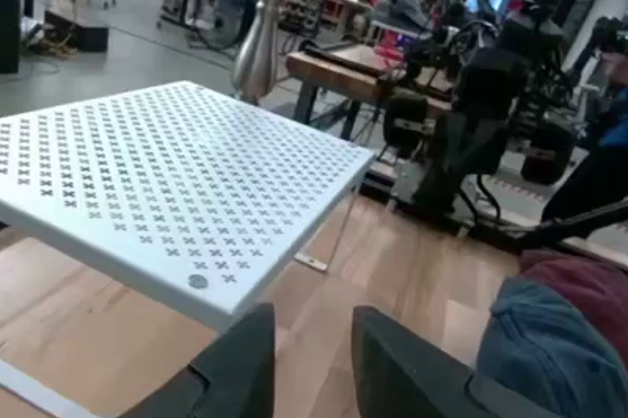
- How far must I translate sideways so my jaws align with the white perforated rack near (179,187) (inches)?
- Something like 2.7 inches left.
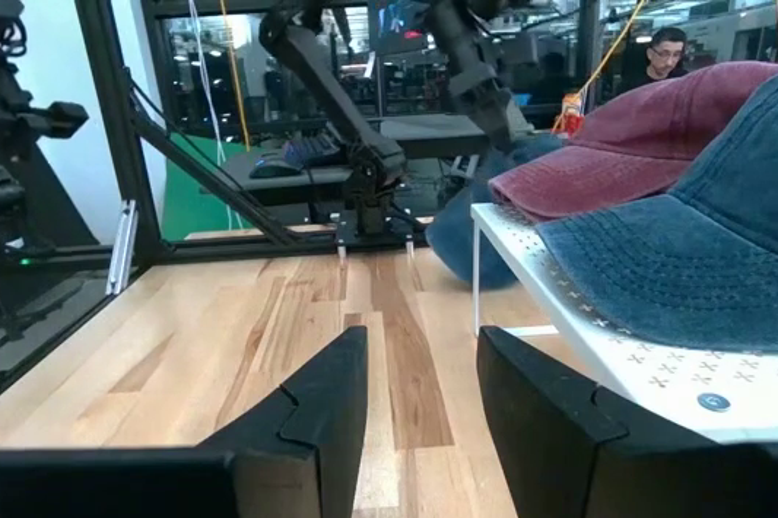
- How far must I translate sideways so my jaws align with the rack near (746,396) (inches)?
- Something like 4.6 inches right.
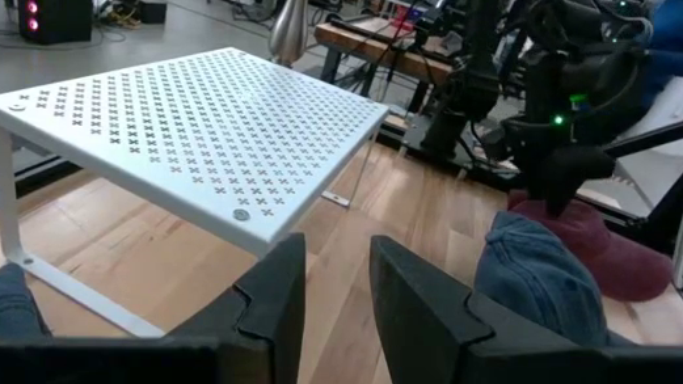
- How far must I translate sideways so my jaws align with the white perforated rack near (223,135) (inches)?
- Something like 2.7 inches left.
